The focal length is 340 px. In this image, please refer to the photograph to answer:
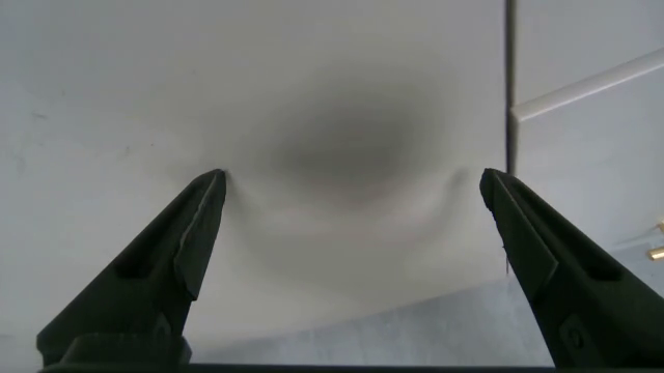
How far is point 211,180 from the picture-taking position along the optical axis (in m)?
0.124
